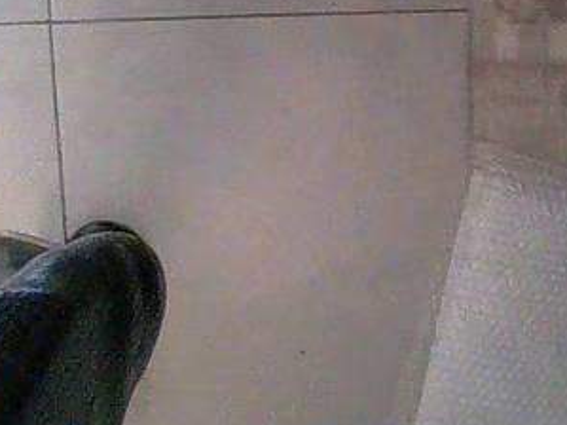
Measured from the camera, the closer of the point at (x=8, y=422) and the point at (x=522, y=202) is the point at (x=8, y=422).
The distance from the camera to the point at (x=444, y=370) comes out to 68.2 cm.
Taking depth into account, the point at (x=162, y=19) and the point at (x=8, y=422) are 59.4 cm apart.
